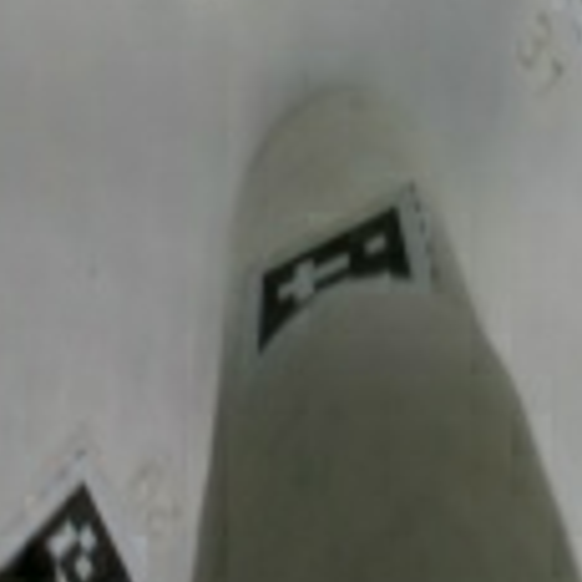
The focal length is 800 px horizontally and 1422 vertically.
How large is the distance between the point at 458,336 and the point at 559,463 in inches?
3.18

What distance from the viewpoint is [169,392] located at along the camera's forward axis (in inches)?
5.91

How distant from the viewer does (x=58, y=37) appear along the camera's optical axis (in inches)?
5.38

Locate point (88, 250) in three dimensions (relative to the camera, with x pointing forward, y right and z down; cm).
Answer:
(14.4, -3.5, -0.4)

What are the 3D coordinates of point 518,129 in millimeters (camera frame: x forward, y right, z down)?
(141, 41, -16)

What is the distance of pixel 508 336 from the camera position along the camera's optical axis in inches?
5.88

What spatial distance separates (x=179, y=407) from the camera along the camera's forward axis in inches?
5.94

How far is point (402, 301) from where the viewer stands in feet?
0.284

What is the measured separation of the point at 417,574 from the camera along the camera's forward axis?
0.200 ft

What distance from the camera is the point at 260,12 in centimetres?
13.7

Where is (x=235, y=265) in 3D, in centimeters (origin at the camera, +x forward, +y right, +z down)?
(13.1, -0.9, -0.2)

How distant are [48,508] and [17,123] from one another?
0.135 ft

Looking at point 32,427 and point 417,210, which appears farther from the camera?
point 32,427

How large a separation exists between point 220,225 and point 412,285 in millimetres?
60

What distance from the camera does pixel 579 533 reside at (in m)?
0.158

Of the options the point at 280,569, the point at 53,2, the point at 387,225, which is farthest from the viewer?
the point at 53,2

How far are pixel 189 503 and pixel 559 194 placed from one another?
0.076 meters

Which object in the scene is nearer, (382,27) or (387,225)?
(387,225)

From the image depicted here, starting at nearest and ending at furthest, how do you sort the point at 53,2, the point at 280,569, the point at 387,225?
the point at 280,569
the point at 387,225
the point at 53,2

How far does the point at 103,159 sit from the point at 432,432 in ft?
0.280

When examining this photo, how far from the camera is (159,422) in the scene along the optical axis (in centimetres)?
15.1
